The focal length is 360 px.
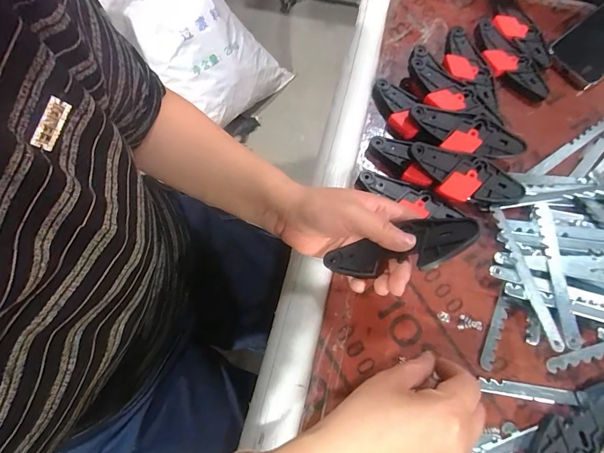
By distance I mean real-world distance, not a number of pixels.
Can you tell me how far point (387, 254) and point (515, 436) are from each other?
20.3 centimetres

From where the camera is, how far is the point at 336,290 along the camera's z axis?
14.04 inches

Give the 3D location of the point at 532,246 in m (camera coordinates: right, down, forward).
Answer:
(0.235, 0.021, 0.370)

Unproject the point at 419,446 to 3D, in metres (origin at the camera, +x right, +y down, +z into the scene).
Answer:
(0.074, 0.138, 0.227)

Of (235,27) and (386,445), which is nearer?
(386,445)

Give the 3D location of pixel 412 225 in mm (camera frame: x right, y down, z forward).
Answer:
(91, -1, 297)

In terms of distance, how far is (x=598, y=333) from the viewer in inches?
13.76

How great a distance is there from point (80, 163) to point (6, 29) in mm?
70

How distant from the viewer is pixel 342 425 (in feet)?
0.778

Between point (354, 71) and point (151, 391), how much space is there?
44.9 centimetres

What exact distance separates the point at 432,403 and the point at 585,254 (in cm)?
24.9

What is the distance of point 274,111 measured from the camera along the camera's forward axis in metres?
1.263

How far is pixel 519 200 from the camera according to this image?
1.252 feet

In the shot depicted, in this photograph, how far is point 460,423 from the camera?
0.758ft

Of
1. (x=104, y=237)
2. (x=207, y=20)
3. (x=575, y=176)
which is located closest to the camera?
(x=104, y=237)

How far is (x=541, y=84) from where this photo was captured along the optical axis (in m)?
0.429

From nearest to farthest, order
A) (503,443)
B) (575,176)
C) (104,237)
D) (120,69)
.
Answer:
(104,237) → (120,69) → (503,443) → (575,176)

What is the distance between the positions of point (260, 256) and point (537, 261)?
1.077 feet

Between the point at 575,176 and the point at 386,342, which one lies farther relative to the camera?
the point at 575,176

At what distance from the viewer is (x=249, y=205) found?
0.326m

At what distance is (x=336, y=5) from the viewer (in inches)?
53.40

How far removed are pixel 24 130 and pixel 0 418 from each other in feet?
0.486

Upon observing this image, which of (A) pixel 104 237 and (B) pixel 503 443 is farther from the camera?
(B) pixel 503 443
